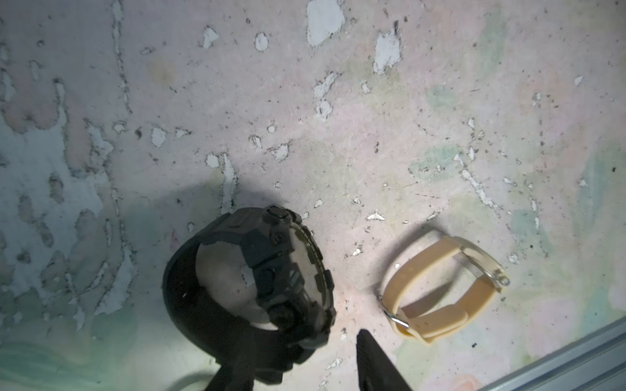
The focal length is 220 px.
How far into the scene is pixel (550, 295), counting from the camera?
15.9 cm.
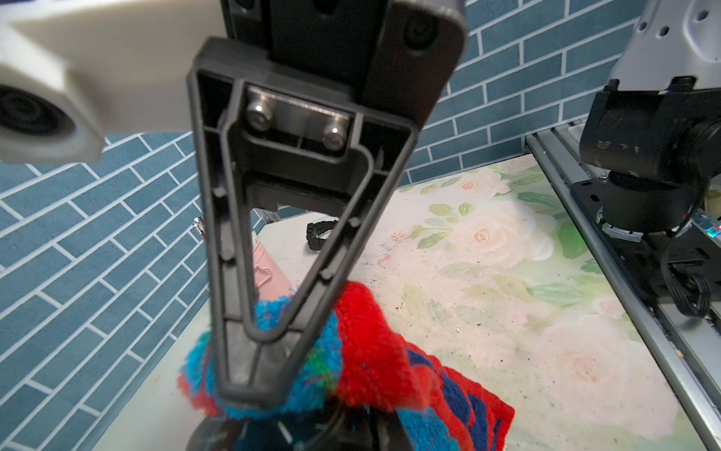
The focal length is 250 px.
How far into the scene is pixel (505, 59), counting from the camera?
45.8 cm.
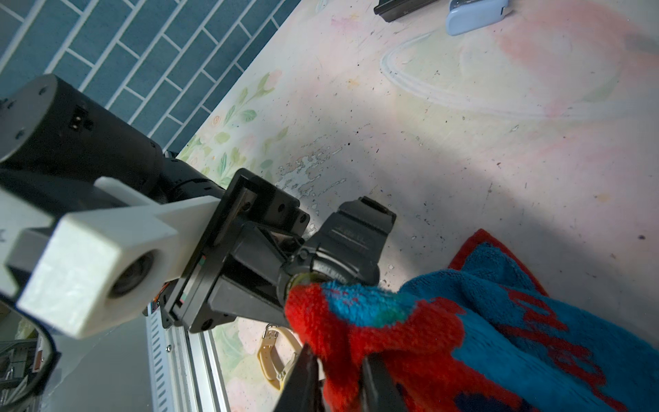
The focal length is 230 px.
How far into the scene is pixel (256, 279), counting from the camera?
13.8 cm.
